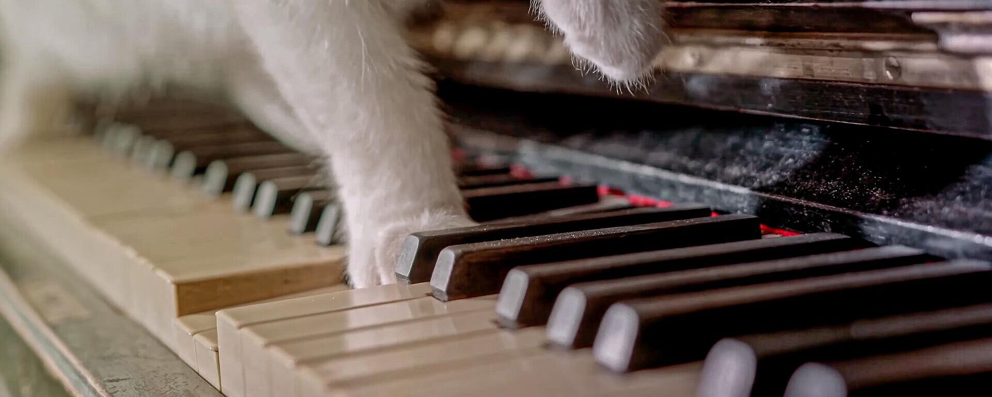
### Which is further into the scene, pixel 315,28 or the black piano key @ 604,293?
Pixel 315,28

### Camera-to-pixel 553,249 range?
275 millimetres

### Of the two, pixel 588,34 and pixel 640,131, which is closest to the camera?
Pixel 588,34

